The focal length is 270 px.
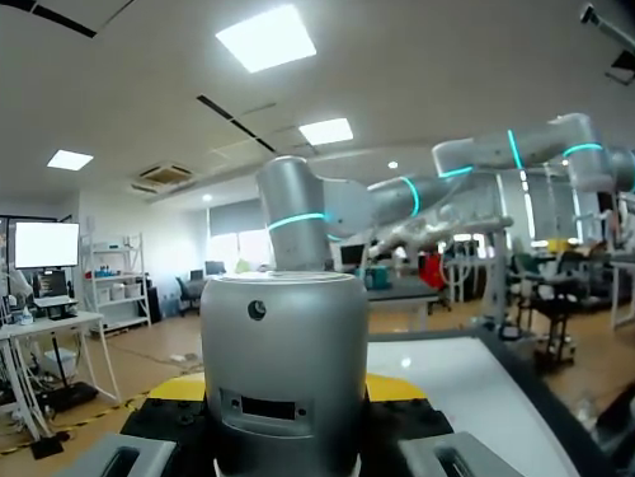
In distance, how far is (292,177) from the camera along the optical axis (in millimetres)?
423

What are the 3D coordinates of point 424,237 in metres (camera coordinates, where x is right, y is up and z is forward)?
(0.695, 0.017, 1.649)

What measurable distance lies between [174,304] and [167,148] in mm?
3627

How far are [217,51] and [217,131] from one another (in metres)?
1.389

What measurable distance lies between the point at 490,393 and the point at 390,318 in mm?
3515

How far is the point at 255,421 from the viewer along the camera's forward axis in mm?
62

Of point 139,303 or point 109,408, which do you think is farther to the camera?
point 139,303

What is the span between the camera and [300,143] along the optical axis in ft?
11.912

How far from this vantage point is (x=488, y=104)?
2.488 m

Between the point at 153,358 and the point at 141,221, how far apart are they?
3.263m

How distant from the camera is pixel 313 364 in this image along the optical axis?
6.5cm

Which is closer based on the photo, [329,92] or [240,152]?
[329,92]

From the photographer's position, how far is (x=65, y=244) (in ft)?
4.704

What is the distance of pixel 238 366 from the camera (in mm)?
66

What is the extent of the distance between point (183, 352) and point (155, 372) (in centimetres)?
65.4

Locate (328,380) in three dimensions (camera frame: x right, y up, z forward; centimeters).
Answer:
(0.4, -3.8, 6.5)

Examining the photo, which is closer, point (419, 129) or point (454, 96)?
point (454, 96)

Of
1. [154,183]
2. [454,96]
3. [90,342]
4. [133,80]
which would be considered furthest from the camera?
[154,183]

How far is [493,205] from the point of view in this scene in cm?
201.3

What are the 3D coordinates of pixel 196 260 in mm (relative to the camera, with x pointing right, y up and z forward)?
(-2884, -488, 5953)

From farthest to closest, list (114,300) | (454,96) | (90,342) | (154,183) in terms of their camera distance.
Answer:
(154,183)
(114,300)
(90,342)
(454,96)

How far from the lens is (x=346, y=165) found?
4.494 metres

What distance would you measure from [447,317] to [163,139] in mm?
4388
